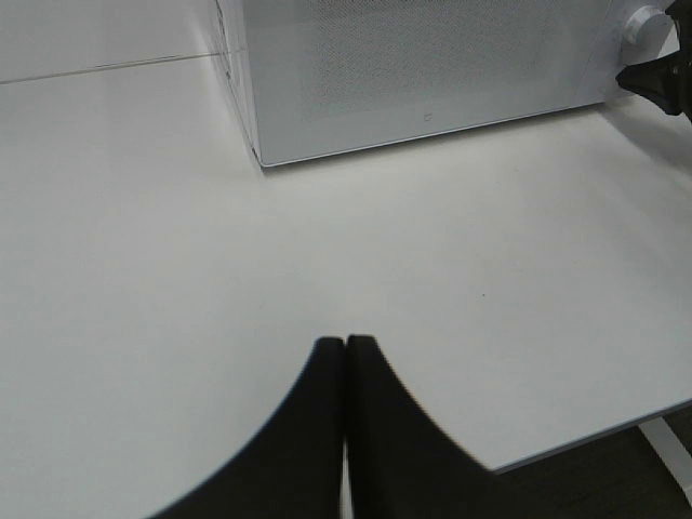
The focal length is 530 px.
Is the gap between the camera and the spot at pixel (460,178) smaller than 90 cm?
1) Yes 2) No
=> 1
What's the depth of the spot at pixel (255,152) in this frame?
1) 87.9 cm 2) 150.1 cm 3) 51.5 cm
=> 3
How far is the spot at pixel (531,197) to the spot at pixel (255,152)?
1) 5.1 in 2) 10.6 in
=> 2
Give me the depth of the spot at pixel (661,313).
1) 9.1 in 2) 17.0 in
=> 2
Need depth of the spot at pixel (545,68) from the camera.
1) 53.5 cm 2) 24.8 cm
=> 1
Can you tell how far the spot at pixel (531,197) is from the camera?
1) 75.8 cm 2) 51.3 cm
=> 2
